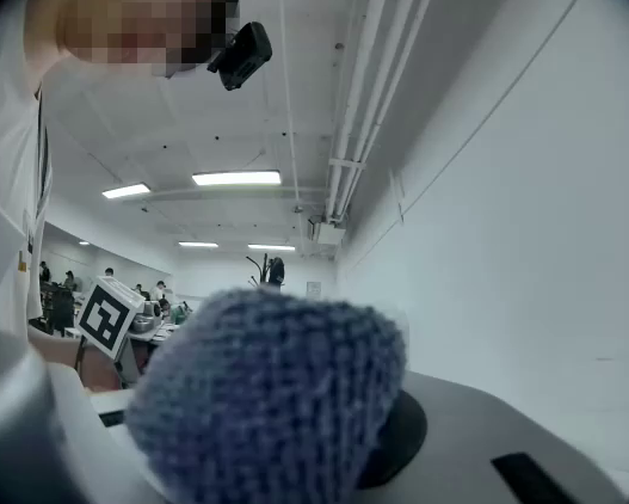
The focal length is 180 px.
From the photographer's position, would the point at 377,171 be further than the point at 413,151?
Yes

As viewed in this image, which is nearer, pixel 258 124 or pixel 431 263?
pixel 431 263

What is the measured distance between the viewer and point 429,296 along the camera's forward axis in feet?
3.52

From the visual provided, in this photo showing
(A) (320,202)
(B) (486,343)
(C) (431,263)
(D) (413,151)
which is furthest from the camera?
(A) (320,202)

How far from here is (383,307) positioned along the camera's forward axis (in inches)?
55.24

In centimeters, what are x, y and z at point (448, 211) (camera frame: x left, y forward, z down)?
(-80.9, 92.7, -25.7)

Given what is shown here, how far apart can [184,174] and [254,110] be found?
2.08m

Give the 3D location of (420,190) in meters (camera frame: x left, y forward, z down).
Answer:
(-0.816, 1.235, -0.491)

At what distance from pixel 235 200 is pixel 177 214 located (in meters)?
2.06

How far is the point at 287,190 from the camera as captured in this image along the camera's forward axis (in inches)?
133.99

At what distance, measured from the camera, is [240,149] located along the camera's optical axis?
8.652 ft

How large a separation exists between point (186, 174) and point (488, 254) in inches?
173.72

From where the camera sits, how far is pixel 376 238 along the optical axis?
87.17 inches

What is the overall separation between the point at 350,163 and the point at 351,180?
0.30m

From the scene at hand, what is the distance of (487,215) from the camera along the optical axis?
0.63 metres

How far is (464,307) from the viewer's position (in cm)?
73.9

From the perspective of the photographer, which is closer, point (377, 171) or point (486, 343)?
point (486, 343)

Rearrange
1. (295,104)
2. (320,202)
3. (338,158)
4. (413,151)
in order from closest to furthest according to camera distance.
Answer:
(413,151) < (338,158) < (295,104) < (320,202)

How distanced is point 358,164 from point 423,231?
97.7 centimetres

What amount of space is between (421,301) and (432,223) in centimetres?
56.3

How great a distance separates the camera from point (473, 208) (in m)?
0.72

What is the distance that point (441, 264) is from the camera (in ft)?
3.21

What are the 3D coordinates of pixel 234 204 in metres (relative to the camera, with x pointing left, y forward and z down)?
(1.782, 3.831, -1.059)
